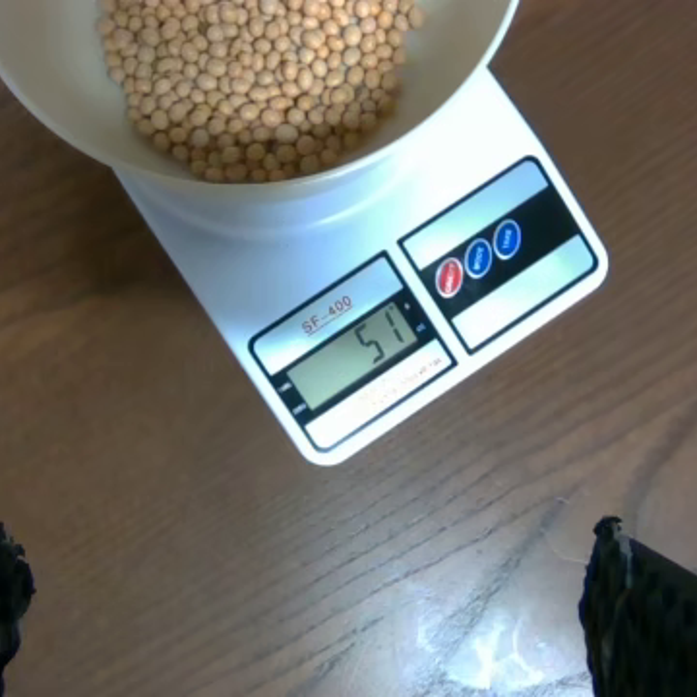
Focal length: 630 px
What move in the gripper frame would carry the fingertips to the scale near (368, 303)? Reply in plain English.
It's 24 mm right, 22 mm down and 165 mm forward.
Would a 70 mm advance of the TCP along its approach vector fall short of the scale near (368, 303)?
Yep
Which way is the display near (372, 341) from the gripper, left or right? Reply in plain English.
Right, that's it.
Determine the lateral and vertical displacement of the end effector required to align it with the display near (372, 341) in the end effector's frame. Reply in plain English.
Shift 25 mm right and 36 mm down.
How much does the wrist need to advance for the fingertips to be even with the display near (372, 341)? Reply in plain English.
158 mm in the pointing direction.
